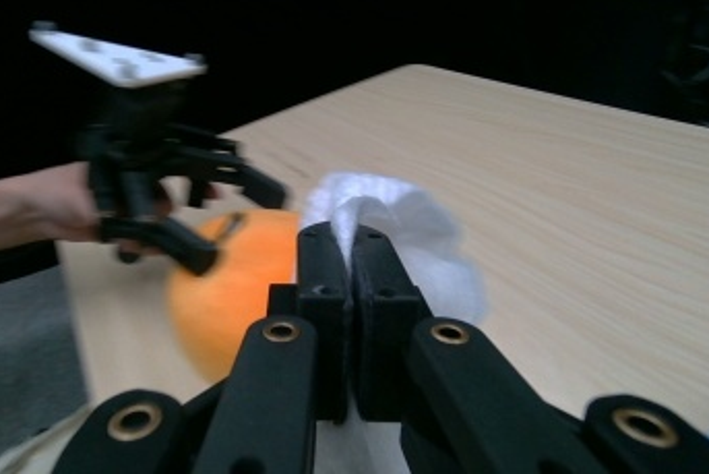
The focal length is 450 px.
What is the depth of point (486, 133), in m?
0.509
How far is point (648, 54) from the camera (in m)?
1.360
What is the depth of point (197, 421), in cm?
6.5
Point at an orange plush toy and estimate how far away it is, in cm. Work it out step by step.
Position in the image: (218, 301)
Edge pixels: (183, 344), (275, 209)
Span in the image = √((275 − 183)² + (344 − 209)²) = 163 px
Actual span ≈ 9.4 cm
Depth = focal length × actual span ÷ span in the image = 450 × 9.4 ÷ 163 = 26.0 cm
